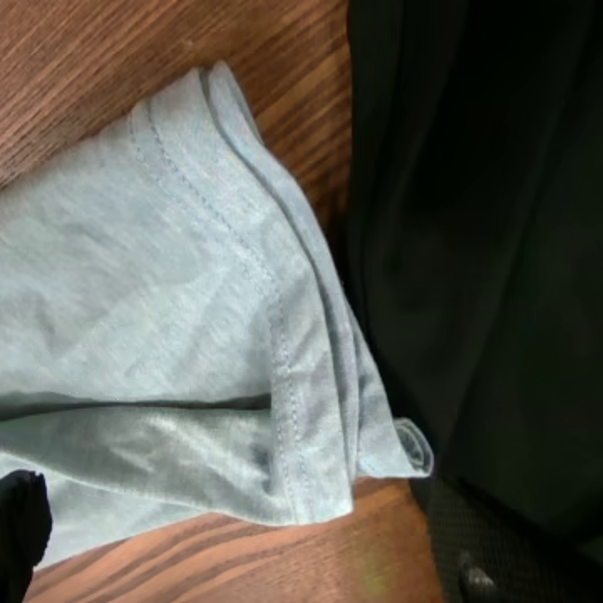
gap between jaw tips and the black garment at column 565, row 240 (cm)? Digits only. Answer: 12.8
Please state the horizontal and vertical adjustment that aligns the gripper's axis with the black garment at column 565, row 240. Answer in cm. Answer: 9.6 to the right, 2.1 up
